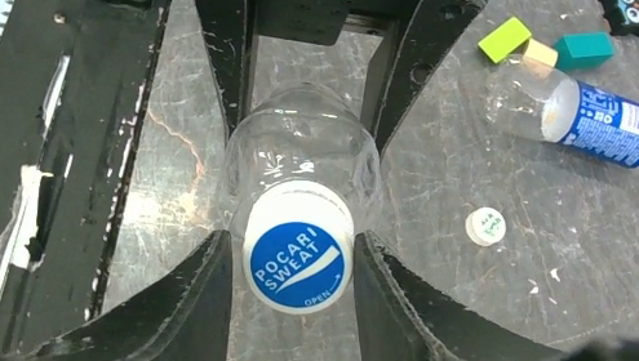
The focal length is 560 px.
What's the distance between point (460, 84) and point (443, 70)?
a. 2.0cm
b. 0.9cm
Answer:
a
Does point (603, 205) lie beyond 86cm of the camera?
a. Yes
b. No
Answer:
b
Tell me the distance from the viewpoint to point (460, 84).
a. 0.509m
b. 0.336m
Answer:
a
